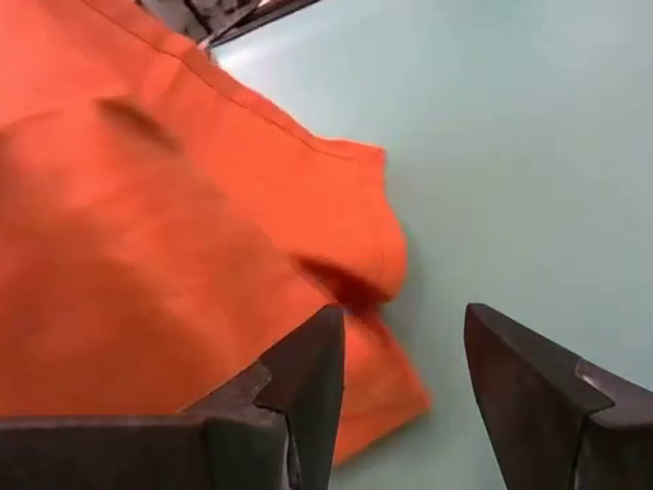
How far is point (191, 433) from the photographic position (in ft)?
0.12

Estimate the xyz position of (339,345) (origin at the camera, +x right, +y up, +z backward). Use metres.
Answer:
(0.003, -0.022, -0.096)

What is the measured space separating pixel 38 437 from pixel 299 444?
0.120ft

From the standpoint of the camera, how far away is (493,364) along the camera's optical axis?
0.08 m

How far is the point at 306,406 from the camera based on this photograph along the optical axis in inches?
2.70

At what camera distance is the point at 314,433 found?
0.246 feet

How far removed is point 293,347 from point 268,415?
0.02 m

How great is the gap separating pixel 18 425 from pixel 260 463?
23 millimetres

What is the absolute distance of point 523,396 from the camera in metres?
0.07

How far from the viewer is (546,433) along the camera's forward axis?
2.55 inches

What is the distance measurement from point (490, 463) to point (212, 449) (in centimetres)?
15.2

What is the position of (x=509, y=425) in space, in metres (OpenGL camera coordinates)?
(0.033, -0.033, -0.077)

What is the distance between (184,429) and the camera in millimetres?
36

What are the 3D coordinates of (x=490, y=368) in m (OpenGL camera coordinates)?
(0.033, -0.025, -0.085)

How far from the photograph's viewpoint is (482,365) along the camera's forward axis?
89mm

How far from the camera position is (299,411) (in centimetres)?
6.5
